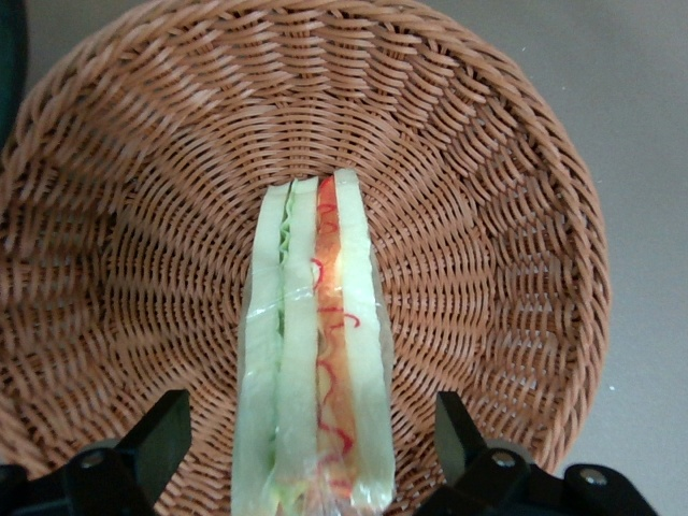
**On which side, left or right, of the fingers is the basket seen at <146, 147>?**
left

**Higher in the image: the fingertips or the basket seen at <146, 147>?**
the basket seen at <146, 147>

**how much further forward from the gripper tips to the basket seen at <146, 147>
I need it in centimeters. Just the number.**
7.1

